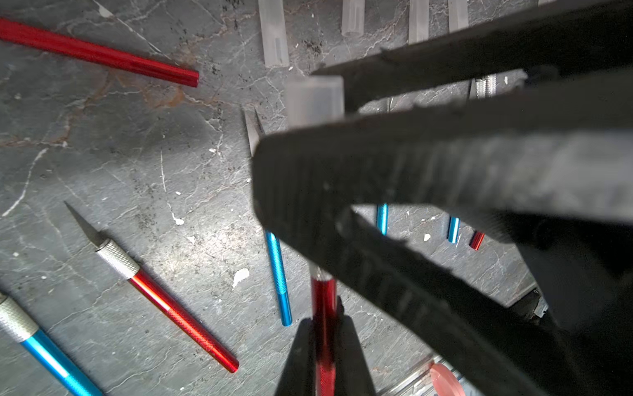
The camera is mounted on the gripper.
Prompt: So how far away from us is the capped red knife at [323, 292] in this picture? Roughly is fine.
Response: Looking through the camera, the capped red knife at [323, 292] is about 0.08 metres away.

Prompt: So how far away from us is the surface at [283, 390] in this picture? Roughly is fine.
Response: Looking through the camera, the surface at [283, 390] is about 0.07 metres away.

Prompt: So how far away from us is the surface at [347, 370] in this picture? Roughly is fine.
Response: Looking through the camera, the surface at [347, 370] is about 0.07 metres away.

